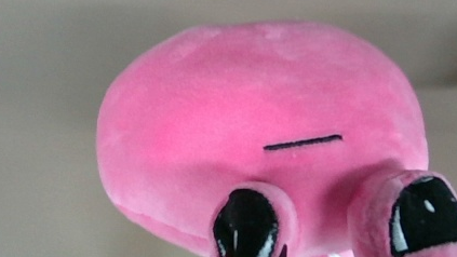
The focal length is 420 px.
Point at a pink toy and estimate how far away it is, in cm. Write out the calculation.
Position in the image: (253, 138)
Edge pixels: (98, 118), (445, 180)
Apparent size = √((445 − 98)² + (180 − 118)²) = 352 px
Actual size ≈ 15.1 cm
Distance = focal length × actual size ÷ apparent size = 420 × 15.1 ÷ 352 = 18.0 cm
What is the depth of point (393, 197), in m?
0.155
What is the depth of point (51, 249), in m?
0.651
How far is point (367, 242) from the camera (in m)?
0.153
